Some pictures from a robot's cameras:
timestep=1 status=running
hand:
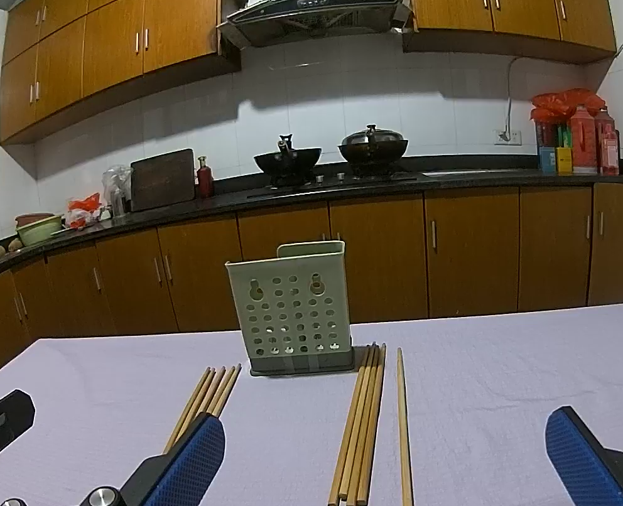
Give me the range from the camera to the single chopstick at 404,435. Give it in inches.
I'd estimate 12.7 inches.
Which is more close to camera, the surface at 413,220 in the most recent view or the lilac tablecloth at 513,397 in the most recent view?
The lilac tablecloth at 513,397 in the most recent view sits closer.
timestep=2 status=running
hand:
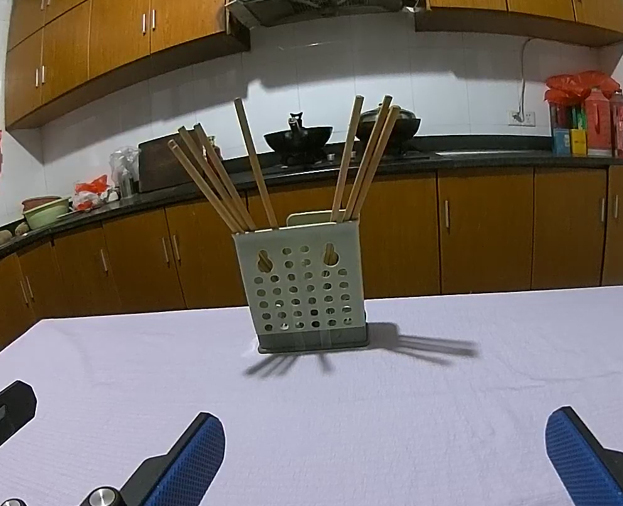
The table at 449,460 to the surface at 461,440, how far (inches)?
Best guess: 1.0 inches.
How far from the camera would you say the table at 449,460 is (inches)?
The depth is 9.6 inches.
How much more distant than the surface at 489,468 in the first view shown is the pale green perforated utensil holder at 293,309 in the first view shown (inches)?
The pale green perforated utensil holder at 293,309 in the first view shown is 7.6 inches farther back.
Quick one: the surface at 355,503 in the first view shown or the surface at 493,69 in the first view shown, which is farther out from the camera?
Looks like the surface at 493,69 in the first view shown.
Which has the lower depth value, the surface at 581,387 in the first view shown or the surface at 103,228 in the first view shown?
the surface at 581,387 in the first view shown
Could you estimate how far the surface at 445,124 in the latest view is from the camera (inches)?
Approximately 78.3 inches.
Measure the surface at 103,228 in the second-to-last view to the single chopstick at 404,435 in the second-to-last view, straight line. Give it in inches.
About 74.9 inches apart.
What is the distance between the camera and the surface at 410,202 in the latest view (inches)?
That's 60.7 inches.
